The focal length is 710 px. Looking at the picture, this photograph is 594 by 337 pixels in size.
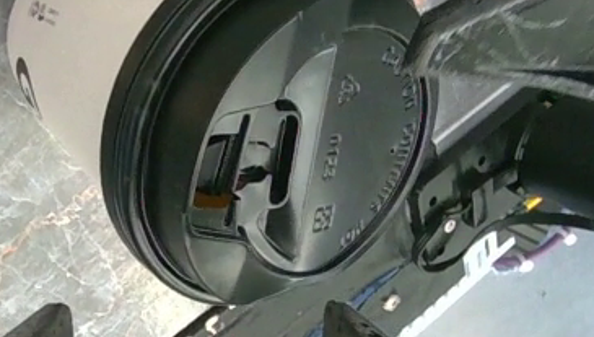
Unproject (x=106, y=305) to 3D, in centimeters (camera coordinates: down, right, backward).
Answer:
(5.8, -8.1, -28.9)

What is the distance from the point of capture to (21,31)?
8.19 inches

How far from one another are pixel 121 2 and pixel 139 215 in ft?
0.17

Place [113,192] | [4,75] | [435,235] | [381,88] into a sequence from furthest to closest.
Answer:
1. [435,235]
2. [4,75]
3. [381,88]
4. [113,192]

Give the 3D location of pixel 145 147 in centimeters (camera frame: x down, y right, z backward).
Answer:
(-0.4, -2.9, -13.4)

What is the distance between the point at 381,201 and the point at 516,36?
5.7 cm

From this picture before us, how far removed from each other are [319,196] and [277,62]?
3.7 centimetres

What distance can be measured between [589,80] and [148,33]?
0.288 feet

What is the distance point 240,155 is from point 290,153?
0.01m

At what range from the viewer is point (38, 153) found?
0.805 feet

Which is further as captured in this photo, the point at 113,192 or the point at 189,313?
the point at 189,313

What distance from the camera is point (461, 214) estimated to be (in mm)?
416

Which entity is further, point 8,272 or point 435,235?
point 435,235

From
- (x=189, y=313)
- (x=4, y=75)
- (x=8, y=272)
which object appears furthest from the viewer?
(x=189, y=313)

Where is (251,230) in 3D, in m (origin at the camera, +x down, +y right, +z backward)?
(0.013, -0.010, -0.148)

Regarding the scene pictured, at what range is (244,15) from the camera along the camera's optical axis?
136 millimetres

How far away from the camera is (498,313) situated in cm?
51.5

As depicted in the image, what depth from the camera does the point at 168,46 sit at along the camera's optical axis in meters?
0.13

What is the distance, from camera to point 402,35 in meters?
0.16

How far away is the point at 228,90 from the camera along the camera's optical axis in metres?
0.13

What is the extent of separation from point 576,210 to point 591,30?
0.29 meters

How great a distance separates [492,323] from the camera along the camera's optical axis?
51.4 centimetres
